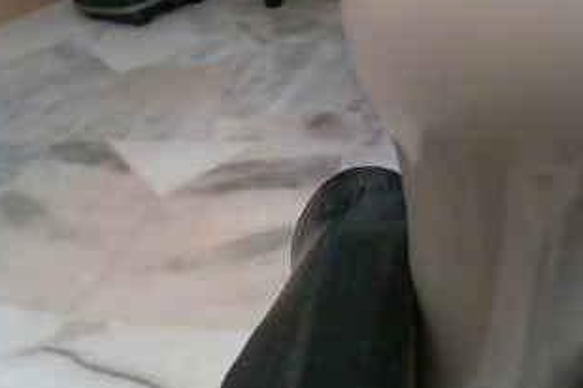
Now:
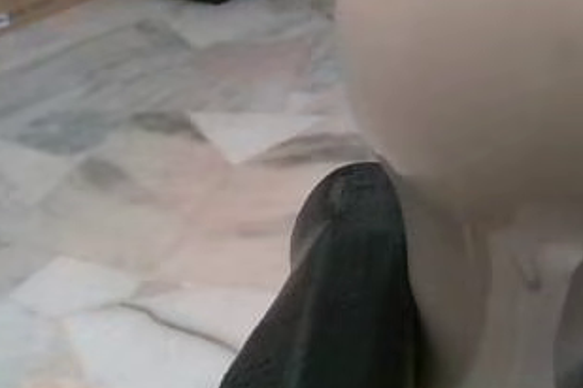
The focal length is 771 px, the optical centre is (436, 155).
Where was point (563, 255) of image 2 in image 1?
moved
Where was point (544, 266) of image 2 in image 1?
moved
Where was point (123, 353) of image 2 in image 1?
out of view
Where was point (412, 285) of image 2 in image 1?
on the gripper
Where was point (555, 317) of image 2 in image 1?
on the gripper
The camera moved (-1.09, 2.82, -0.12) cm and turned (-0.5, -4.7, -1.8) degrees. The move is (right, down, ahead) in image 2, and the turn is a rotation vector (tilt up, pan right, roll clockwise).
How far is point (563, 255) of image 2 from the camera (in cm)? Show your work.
Same point in image 1: it moved, so can't triangulate
Depth ≈ 6.2 cm
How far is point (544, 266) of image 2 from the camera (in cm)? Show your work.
Same point in image 1: it moved, so can't triangulate
Depth ≈ 6.3 cm
